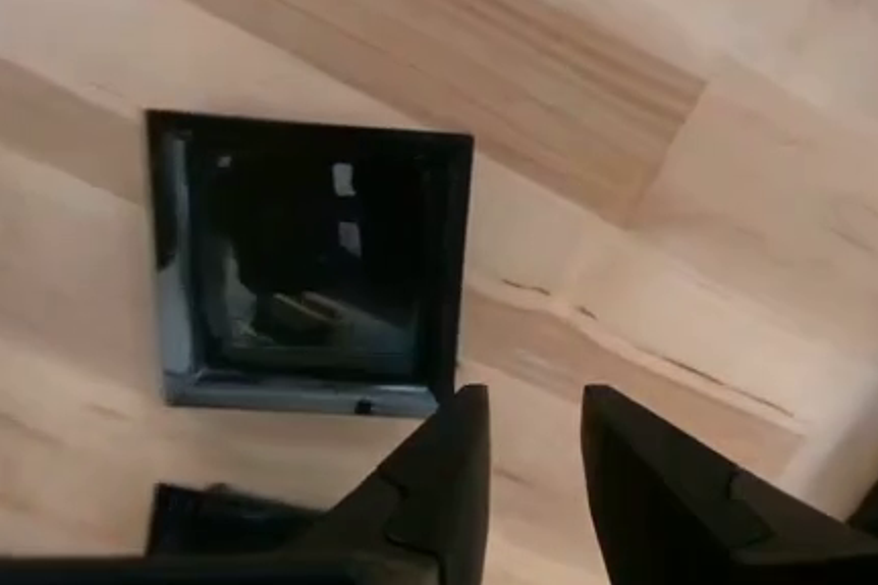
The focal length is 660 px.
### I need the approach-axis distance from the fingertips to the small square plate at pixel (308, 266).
4.3 centimetres

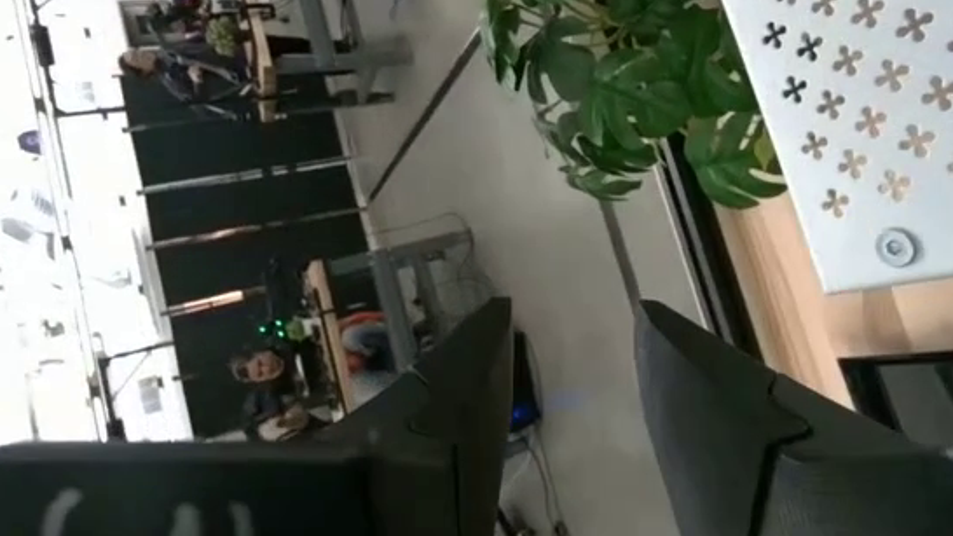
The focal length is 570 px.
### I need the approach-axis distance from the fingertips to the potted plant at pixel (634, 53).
19.0 centimetres

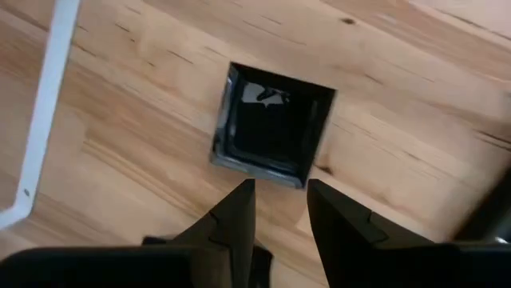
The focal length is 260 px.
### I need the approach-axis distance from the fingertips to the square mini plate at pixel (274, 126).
6.3 centimetres

